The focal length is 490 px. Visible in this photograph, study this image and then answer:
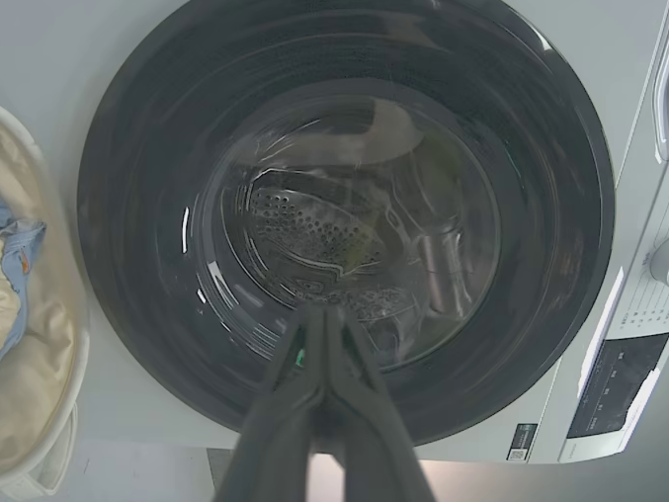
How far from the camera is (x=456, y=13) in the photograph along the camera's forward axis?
0.356 m

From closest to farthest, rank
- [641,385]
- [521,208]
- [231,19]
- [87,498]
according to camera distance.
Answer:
[231,19] → [521,208] → [641,385] → [87,498]

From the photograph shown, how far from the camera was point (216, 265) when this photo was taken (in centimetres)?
53.0

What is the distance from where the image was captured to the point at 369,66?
40.2 cm

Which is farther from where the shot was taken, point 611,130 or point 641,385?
point 641,385

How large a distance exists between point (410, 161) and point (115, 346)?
1.290 ft

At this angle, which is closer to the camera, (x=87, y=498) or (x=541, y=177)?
(x=541, y=177)

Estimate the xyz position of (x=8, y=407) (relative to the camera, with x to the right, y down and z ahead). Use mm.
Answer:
(-311, 150, 456)

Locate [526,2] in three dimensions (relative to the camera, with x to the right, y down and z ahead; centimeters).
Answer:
(14.9, -19.4, 38.5)

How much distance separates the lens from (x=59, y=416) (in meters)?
0.461

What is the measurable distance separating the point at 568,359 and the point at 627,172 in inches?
8.42

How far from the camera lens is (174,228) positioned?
1.547 ft

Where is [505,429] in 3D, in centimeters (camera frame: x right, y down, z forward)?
(20.6, 21.7, 59.0)

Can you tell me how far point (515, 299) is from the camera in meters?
0.490

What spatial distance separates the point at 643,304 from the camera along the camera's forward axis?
1.681 ft

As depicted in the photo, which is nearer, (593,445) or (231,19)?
(231,19)

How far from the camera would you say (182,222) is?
18.72 inches

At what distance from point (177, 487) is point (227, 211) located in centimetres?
123.2

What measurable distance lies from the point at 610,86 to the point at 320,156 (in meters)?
0.263

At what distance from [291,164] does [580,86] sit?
0.266 meters

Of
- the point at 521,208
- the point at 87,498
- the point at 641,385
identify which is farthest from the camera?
the point at 87,498

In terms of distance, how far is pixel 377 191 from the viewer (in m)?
0.510

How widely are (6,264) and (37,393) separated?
140 millimetres
